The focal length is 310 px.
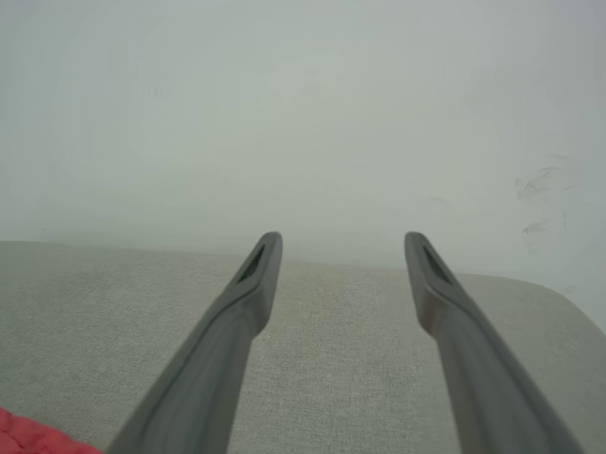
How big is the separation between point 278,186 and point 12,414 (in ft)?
1.553

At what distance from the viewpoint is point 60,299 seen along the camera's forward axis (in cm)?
41.6

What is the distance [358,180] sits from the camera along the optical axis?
590mm

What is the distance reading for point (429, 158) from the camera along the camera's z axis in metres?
0.546

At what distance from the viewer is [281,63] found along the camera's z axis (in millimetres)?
538

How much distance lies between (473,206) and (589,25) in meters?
0.337

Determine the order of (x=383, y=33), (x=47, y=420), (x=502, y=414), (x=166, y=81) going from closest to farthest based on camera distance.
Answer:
(x=502, y=414), (x=47, y=420), (x=383, y=33), (x=166, y=81)

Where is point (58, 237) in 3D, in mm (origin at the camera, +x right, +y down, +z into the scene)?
(-596, 25, 805)

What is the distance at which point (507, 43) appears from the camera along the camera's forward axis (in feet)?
1.477

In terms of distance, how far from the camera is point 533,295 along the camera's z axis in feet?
1.353

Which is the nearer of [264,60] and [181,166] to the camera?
[264,60]

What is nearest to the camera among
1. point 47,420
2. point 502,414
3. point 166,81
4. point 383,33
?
point 502,414

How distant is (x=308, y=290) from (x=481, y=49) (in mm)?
470

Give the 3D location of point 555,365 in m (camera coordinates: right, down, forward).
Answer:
(0.267, 0.148, 0.293)

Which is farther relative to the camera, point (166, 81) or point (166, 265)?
point (166, 81)

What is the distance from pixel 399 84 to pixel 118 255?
55.6 centimetres

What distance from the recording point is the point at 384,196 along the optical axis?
0.592 m

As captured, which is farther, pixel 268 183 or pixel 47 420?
pixel 268 183

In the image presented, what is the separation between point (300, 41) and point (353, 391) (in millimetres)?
524

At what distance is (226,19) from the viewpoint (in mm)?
529

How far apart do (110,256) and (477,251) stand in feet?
2.207

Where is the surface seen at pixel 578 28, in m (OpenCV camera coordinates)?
(0.431, -0.314, 0.418)

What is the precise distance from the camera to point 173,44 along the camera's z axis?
0.564 m
